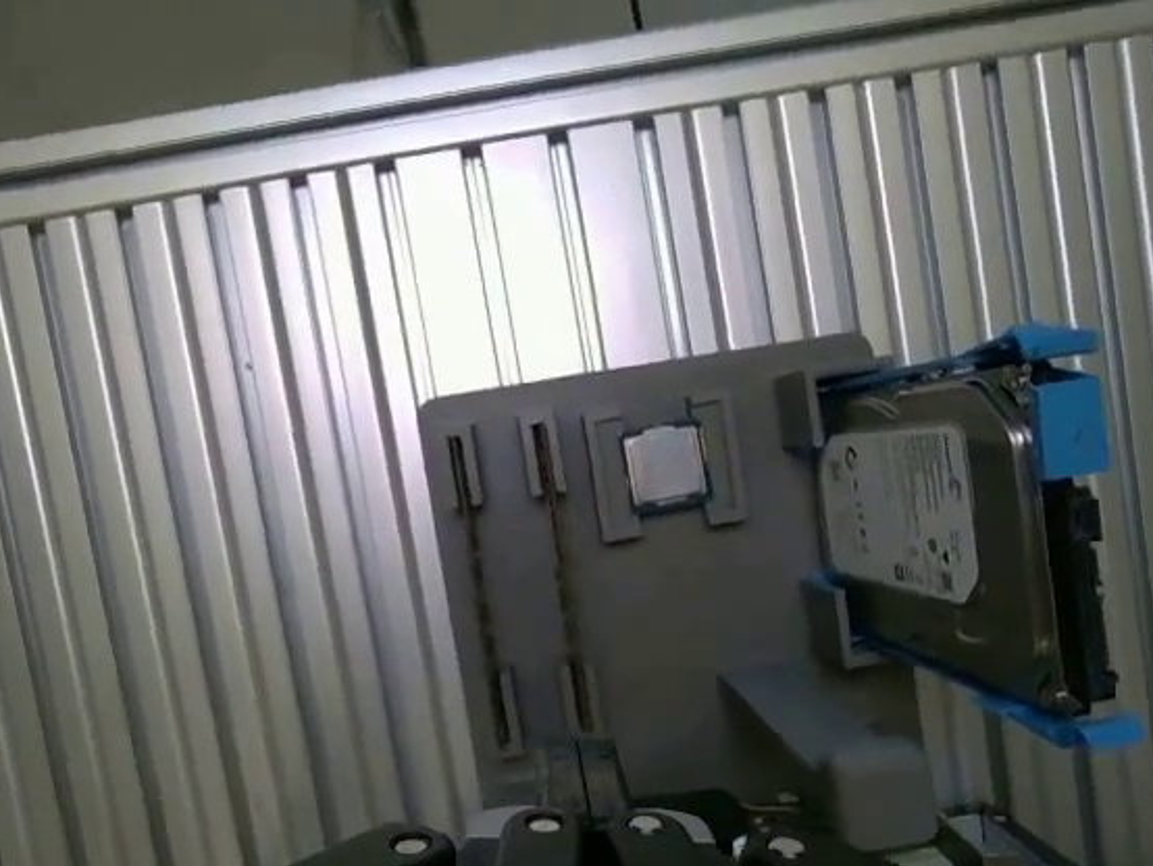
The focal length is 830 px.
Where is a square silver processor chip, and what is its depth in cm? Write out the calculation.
Pixel: (667, 456)
Edges: (627, 472), (705, 459)
Size in pixels = sqrt((705 - 627)^2 + (472 - 459)^2) = 79 px
Real size: about 3.4 cm
Depth = focal length * real size / size in pixels = 830 * 3.4 / 79 = 35.7 cm
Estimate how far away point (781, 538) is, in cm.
37.0
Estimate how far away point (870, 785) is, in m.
0.239
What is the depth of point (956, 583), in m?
0.266
